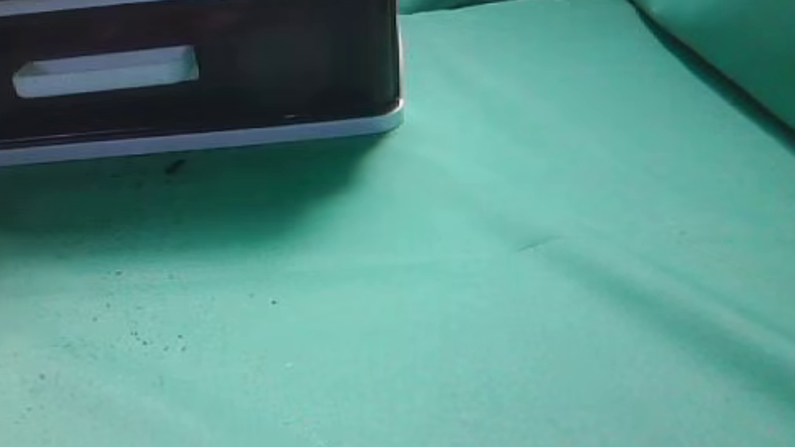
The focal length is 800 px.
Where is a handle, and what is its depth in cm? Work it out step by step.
Position in the image: (155, 66)
Endpoints: (13, 82), (196, 63)
Size in the image = sqrt((196 - 13)^2 + (82 - 63)^2) = 184 px
Actual size ≈ 10.0 cm
Distance from the camera = focal length * actual size / size in the image = 800 * 10.0 / 184 = 43.5 cm
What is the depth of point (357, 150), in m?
0.464
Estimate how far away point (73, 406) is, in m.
0.322
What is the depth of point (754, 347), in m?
0.301
